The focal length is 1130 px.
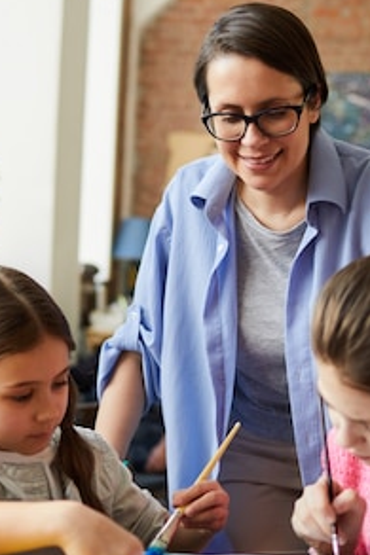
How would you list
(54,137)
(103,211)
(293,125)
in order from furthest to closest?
(103,211) > (54,137) > (293,125)

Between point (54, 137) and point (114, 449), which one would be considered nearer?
point (114, 449)

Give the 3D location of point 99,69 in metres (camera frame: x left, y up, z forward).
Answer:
(0.55, 1.35, 7.37)

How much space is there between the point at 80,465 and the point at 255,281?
0.59 metres

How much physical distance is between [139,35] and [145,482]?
4299mm

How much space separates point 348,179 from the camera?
1968 millimetres

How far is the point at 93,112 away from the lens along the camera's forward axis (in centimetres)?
738

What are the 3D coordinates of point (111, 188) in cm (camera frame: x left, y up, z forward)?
(47, 57, 732)

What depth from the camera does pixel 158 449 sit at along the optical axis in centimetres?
414

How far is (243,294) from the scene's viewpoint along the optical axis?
2.01 meters

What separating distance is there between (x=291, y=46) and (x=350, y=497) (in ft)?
2.54

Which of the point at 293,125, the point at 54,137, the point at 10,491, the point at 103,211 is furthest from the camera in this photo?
the point at 103,211

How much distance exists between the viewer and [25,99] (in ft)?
15.1

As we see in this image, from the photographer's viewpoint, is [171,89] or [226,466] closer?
[226,466]

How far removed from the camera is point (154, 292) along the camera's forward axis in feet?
6.81

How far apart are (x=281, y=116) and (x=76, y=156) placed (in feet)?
10.4

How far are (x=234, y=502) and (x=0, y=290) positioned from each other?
67cm

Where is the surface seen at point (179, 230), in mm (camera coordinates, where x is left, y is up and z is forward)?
(10, 85, 2048)

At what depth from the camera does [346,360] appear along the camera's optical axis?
1316 mm

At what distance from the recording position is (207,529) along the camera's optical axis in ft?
5.07

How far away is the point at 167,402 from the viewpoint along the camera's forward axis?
2.04 m

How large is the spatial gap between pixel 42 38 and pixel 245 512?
3053 millimetres

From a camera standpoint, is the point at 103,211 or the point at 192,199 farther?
the point at 103,211
